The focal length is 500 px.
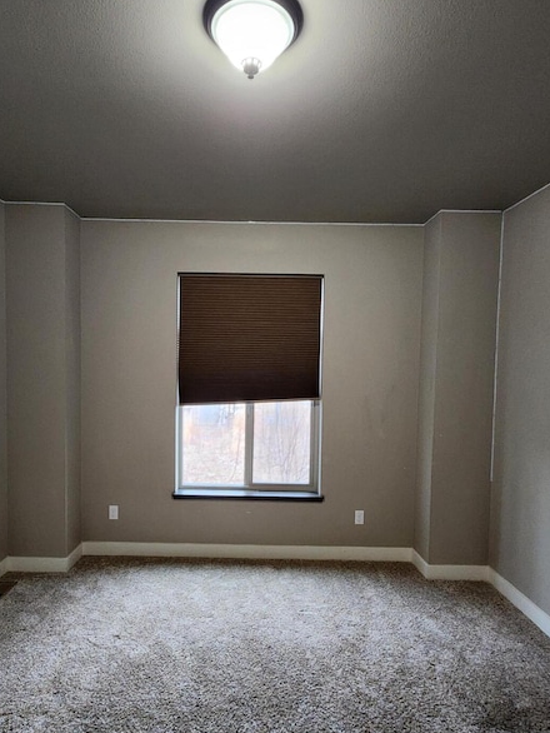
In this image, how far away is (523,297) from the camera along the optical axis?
11.1ft

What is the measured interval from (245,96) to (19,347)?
2.45 meters

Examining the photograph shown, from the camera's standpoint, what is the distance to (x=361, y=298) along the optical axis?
4.00m

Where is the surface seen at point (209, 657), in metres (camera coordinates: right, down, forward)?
(-0.35, 1.54, 2.54)

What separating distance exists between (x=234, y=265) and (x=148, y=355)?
38.8 inches

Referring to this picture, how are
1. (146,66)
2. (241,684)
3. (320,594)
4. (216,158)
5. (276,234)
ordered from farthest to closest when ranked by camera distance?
(276,234), (320,594), (216,158), (241,684), (146,66)

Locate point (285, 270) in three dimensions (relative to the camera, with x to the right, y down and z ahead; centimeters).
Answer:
(8, -75, 400)

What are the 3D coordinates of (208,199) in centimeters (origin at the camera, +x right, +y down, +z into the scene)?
(-46, -113, 345)

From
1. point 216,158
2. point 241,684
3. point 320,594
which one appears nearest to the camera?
point 241,684

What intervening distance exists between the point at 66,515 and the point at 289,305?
7.68 feet

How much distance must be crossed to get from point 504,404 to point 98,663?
9.91ft

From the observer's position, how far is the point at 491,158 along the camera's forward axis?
2.79 meters

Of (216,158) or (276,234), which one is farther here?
(276,234)

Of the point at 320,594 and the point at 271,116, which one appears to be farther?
the point at 320,594

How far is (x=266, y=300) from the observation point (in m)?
4.02

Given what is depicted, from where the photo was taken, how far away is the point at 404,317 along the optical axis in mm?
4012

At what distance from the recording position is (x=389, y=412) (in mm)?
3995

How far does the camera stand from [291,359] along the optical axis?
4030 mm

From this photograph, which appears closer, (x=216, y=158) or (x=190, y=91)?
(x=190, y=91)

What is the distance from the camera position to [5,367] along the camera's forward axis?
3.55 metres

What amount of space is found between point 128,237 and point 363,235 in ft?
6.04

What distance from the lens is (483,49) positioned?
73.0 inches

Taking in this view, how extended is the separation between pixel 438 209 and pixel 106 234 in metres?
2.49
